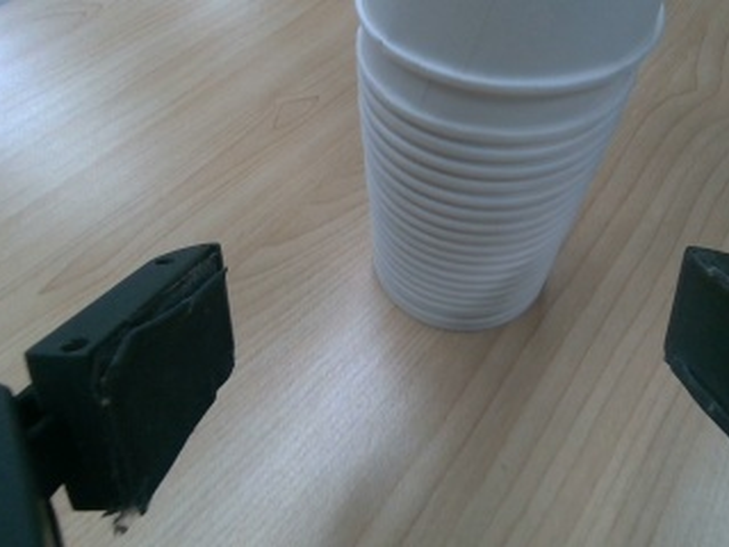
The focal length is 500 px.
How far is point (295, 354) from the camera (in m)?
0.185
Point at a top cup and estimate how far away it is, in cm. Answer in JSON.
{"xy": [513, 46], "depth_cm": 9.4}
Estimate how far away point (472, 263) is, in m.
0.152
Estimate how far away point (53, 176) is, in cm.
22.9
